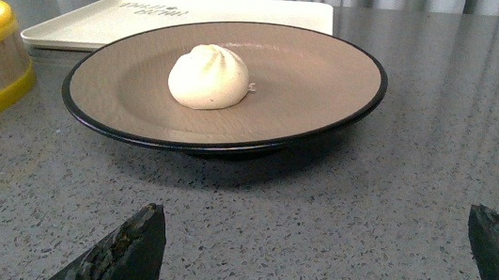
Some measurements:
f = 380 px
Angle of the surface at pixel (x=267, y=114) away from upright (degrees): 88°
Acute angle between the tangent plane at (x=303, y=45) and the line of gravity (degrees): 60°
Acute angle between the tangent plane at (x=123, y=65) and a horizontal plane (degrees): 30°
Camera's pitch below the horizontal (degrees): 32°
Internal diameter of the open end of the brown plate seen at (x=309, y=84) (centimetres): 20cm
